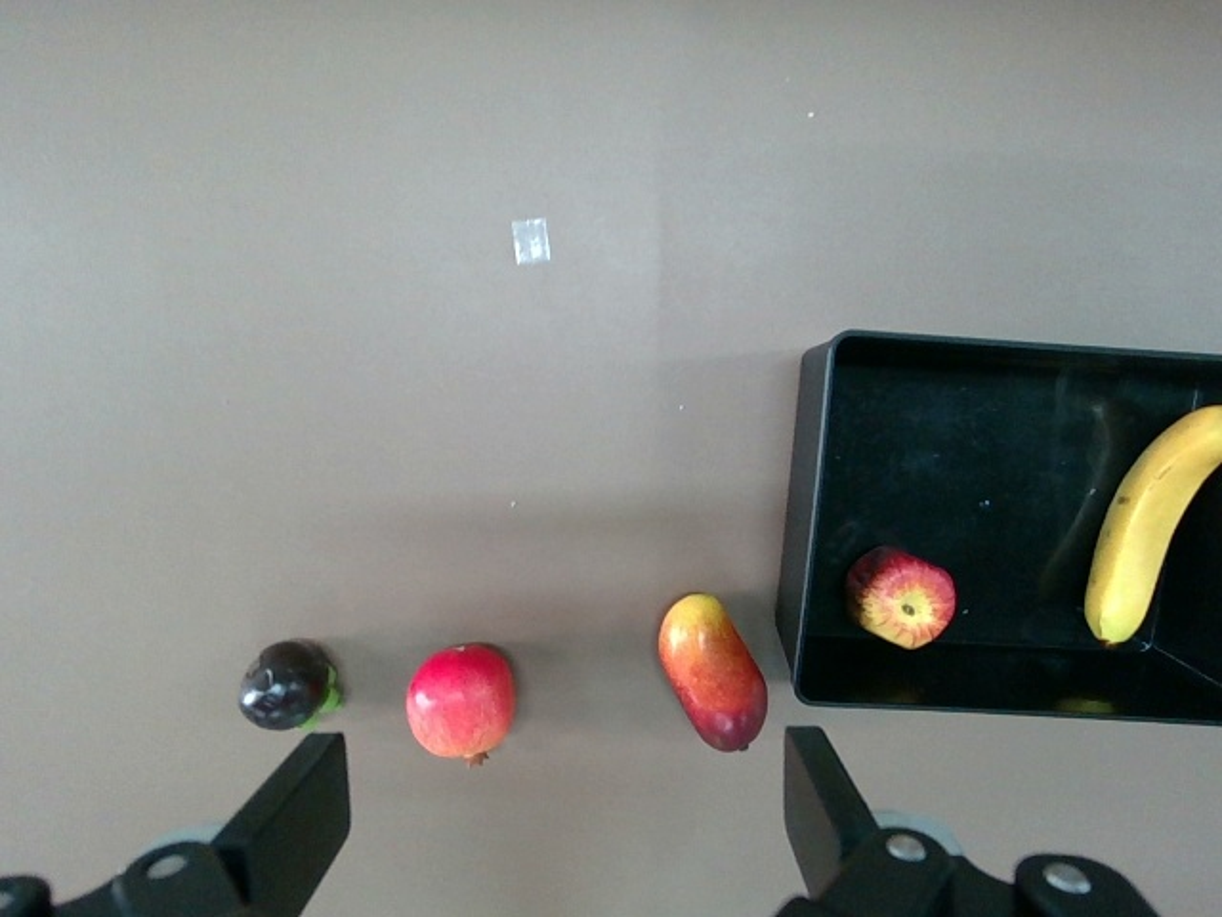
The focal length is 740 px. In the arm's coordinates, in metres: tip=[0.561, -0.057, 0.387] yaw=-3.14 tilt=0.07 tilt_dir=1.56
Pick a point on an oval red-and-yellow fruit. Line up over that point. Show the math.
Oval red-and-yellow fruit: pixel (715, 677)
Going straight down, the gripper lands at: (603, 465)
Gap right in the picture ≈ 0.077 m
Gap up in the picture ≈ -0.146 m
Picture right, in the arm's axes = (cos(yaw), sin(yaw)) = (cos(-3.14), sin(-3.14)) = (-1.000, -0.002)
Picture up, in the arm's axes = (-sin(yaw), cos(yaw)) = (0.002, -1.000)
Move = gap right * picture right + gap up * picture up = 0.077 * (-1.000, -0.002) + (-0.146) * (0.002, -1.000) = (-0.077, 0.146) m
Goal = tip + move = (0.561, -0.057) + (-0.077, 0.146) = (0.484, 0.089) m
Distance to move = sqrt((-0.077)^2 + 0.146^2) = 0.165 m
Already lined up (within 0.02 m)? 0.165 >= 0.02, so no
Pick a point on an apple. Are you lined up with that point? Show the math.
Apple: pixel (902, 597)
Going straight down, the gripper lands at: (603, 465)
Gap right in the picture ≈ 0.205 m
Gap up in the picture ≈ -0.086 m
Picture right, in the arm's axes = (cos(yaw), sin(yaw)) = (cos(-3.14), sin(-3.14)) = (-1.000, -0.002)
Picture up, in the arm's axes = (-sin(yaw), cos(yaw)) = (0.002, -1.000)
Move = gap right * picture right + gap up * picture up = 0.205 * (-1.000, -0.002) + (-0.086) * (0.002, -1.000) = (-0.205, 0.086) m
Goal = tip + move = (0.561, -0.057) + (-0.205, 0.086) = (0.356, 0.029) m
Distance to move = sqrt((-0.205)^2 + 0.086^2) = 0.222 m
Lined up (within 0.02 m)? 0.222 >= 0.02, so no
